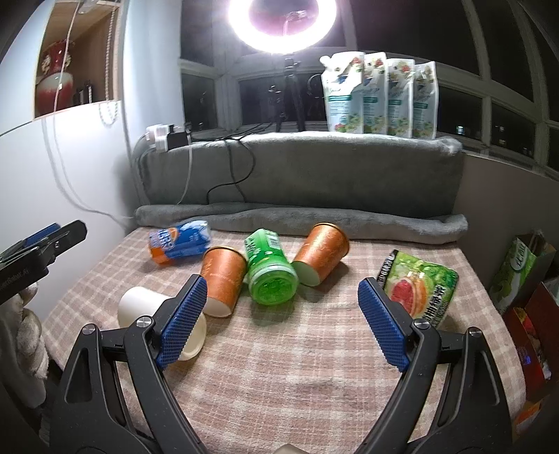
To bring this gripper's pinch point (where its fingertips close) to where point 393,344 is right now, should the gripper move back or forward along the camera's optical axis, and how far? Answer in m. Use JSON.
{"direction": "back", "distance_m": 0.062}

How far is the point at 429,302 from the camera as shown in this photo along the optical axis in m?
0.171

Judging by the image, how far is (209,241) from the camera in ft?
1.250

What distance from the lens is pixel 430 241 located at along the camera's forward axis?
13.55 inches

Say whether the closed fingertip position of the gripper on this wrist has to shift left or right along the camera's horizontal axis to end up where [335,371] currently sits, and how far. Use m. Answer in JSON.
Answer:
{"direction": "right", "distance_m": 0.057}

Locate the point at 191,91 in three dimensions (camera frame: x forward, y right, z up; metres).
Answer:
(0.832, -0.427, 0.617)

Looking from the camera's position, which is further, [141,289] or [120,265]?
[120,265]

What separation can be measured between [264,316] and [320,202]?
26.5 cm

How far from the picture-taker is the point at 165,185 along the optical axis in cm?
52.2

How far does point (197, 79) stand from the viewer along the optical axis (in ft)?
2.802

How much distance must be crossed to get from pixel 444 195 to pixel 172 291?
0.559 m

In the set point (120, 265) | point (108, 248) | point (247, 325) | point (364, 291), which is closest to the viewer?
point (364, 291)

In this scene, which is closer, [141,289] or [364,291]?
[364,291]

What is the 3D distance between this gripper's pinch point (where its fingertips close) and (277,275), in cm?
13.0

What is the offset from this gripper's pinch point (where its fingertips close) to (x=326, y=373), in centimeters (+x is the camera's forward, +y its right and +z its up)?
(5.0, 4.7, -12.3)

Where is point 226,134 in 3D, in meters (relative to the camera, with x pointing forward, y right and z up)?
(1.101, -0.302, 0.476)

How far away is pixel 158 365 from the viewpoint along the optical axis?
53mm

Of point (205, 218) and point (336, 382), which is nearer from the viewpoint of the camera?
point (336, 382)

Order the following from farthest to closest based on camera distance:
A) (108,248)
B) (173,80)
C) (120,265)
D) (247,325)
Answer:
(173,80)
(108,248)
(120,265)
(247,325)

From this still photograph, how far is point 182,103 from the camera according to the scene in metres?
0.709

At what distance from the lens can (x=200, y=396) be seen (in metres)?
0.155

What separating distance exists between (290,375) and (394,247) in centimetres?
29.8

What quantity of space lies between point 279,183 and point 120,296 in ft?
1.263

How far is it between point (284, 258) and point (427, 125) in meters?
0.473

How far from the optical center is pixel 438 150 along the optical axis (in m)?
0.329

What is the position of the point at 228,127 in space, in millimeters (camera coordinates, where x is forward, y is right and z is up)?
(1127, -298, 529)

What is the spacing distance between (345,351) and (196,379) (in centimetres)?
16.8
